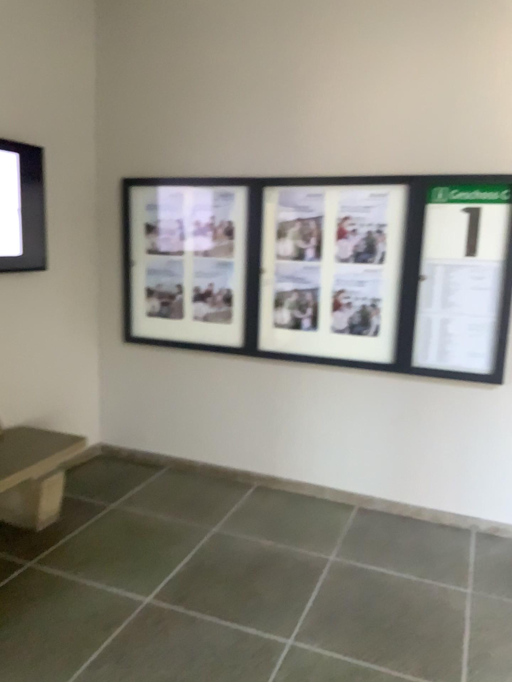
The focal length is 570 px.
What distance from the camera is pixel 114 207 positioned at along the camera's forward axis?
13.1 ft

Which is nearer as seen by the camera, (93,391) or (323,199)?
(323,199)

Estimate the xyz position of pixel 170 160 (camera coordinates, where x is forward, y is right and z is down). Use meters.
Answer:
(3.77, -0.55, -1.14)

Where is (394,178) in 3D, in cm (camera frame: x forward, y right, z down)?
(325, 79, -88)

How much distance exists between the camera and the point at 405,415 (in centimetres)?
344

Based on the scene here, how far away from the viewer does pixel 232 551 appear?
3.00 metres

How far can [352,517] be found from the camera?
3422 millimetres

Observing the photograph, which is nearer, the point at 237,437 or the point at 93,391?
the point at 237,437

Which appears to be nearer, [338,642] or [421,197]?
[338,642]

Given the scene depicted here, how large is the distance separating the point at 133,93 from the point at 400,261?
208 cm

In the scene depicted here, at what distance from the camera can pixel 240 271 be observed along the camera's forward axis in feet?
12.1

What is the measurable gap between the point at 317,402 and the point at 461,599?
4.51 feet

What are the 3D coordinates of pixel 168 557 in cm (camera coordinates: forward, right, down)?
(293, -44, 114)

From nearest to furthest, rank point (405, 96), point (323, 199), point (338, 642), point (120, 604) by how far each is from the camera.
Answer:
point (338, 642)
point (120, 604)
point (405, 96)
point (323, 199)

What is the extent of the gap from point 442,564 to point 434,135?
2282mm

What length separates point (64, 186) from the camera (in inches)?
146

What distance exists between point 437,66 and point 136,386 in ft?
9.15

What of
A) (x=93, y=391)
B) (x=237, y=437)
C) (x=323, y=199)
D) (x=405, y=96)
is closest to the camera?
(x=405, y=96)

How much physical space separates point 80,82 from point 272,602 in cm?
333

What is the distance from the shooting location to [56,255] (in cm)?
370

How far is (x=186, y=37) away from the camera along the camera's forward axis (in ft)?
11.9

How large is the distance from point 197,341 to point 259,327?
46cm

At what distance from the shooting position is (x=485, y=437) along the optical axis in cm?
329
